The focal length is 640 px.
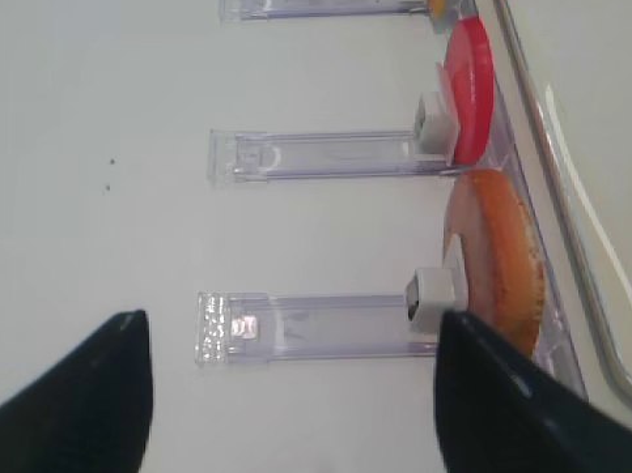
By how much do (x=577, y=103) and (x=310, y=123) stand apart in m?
0.171

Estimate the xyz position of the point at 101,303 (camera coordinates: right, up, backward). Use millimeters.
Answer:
(-115, -36, -343)

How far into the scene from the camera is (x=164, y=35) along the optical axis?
0.453 meters

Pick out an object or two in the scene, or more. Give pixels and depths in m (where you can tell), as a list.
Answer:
- clear plastic racks (321, 153)
- red tomato slice (470, 86): 0.335 m

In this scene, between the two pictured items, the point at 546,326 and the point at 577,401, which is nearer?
the point at 577,401

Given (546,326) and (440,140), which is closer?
(546,326)

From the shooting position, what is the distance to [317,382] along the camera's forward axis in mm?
322

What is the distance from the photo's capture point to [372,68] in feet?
1.425

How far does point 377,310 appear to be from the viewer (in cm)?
34.0

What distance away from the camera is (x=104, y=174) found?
1.272 ft

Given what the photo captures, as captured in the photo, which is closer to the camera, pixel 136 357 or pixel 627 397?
pixel 136 357

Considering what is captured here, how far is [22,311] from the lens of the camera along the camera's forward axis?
0.341 metres

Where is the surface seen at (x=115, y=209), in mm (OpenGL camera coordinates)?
(-118, 16, -374)

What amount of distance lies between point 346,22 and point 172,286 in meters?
0.236

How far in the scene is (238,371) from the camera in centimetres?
32.4

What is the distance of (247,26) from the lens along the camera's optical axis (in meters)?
0.458

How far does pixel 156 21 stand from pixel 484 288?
1.063 ft

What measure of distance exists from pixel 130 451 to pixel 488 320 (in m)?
0.183
